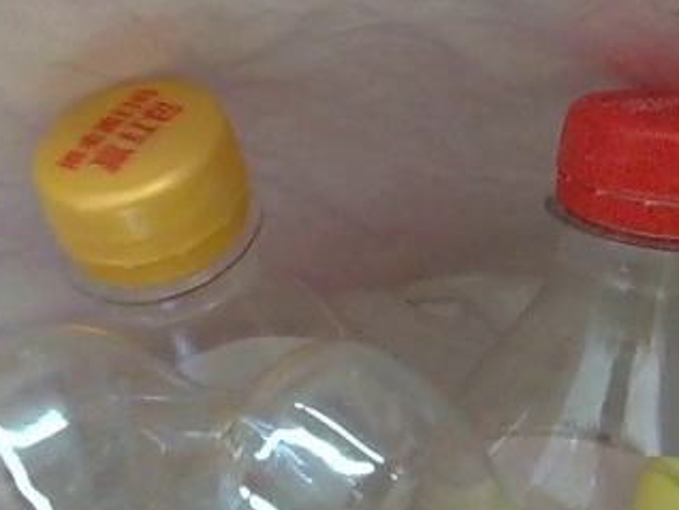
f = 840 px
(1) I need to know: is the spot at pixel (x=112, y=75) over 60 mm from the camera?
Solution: yes
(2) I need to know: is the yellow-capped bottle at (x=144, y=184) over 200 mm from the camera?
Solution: no
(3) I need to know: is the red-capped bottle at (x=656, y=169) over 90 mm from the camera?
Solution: yes
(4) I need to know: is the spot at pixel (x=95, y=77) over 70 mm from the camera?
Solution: yes
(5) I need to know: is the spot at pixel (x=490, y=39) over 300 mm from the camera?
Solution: no
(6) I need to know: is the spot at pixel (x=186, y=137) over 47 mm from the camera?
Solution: yes
